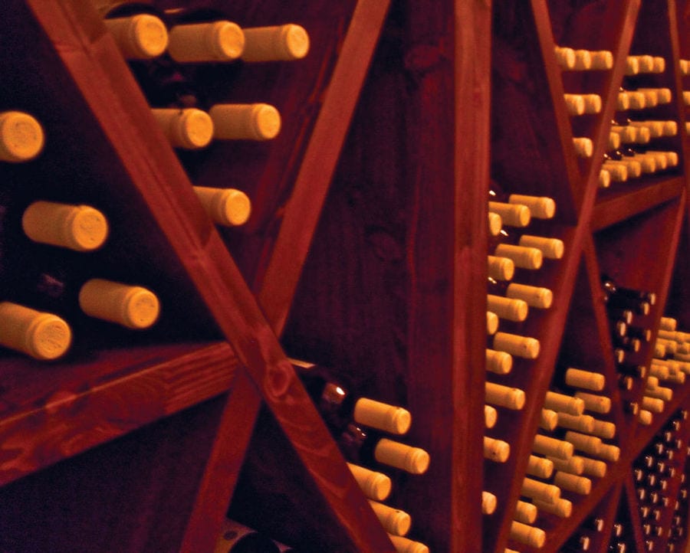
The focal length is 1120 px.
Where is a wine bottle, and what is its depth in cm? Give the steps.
Pixel: (349, 402)
Edges: (290, 361), (405, 431)
Apparent size = √((405 - 290)² + (431 - 361)²) = 135 px
Actual size ≈ 17.0 cm
Depth = focal length × actual size / apparent size = 1120 × 17.0 / 135 = 141.0 cm
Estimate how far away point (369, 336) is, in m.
1.416
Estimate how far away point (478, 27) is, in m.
1.314
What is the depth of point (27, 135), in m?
0.980
